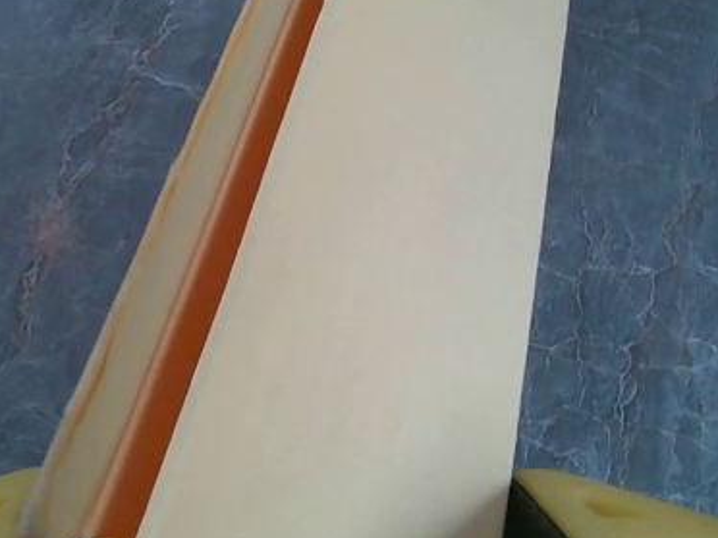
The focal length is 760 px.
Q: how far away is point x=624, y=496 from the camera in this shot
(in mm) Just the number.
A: 86
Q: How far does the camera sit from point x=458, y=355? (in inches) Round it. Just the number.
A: 4
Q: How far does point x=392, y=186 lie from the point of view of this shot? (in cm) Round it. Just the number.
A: 10
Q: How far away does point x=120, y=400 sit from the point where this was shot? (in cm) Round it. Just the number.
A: 9
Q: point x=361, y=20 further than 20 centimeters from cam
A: nope
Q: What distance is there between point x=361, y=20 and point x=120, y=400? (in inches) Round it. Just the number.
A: 3
